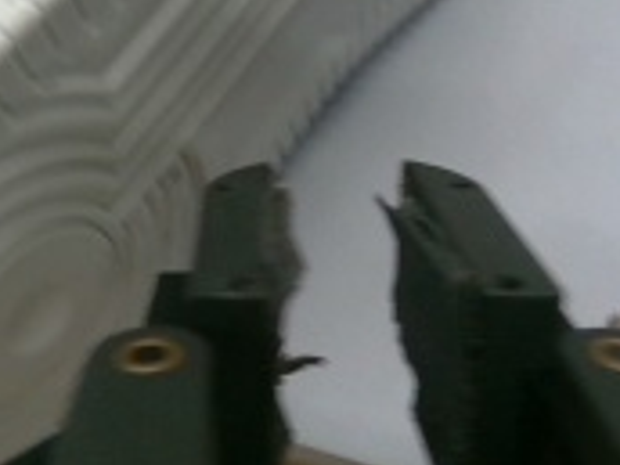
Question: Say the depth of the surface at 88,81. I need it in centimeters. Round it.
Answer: Estimated at 11cm.

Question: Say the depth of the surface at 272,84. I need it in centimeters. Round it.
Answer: Estimated at 15cm.

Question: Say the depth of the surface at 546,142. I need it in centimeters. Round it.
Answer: Estimated at 18cm.

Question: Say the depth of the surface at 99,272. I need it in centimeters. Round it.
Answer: Estimated at 13cm.

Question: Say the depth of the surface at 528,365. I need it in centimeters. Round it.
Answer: Estimated at 8cm.

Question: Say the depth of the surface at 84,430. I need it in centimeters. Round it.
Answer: Estimated at 6cm.

